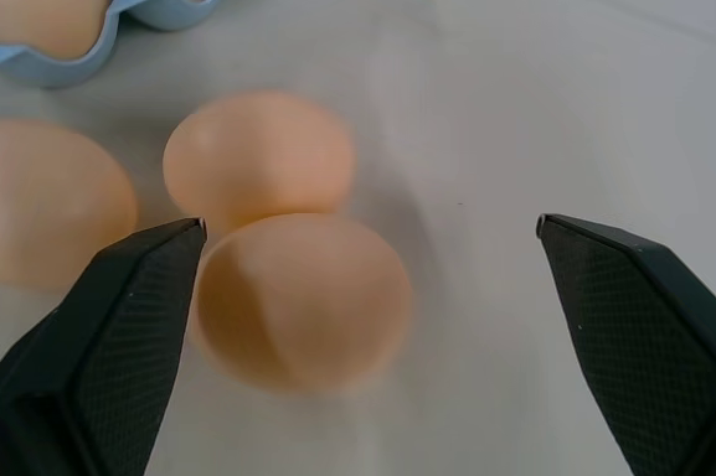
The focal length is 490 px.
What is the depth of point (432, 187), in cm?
16.7
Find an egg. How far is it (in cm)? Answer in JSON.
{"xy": [259, 155], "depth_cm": 12.5}
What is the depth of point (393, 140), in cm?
17.8
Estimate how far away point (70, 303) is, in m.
0.065
